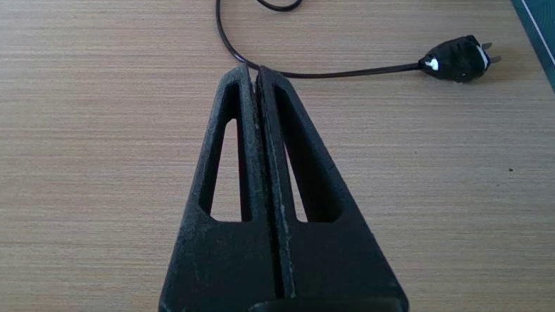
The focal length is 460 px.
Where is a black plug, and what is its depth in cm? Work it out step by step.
Location: (457, 62)
Endpoints: (426, 72), (485, 51)
Size in pixels = √((485 − 426)² + (72 − 51)²) = 63 px
True size ≈ 4.7 cm
Depth = focal length × true size / size in pixels = 460 × 4.7 / 63 = 34.3 cm
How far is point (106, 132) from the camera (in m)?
0.315
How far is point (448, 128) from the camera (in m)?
0.321
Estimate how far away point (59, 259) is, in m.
0.267
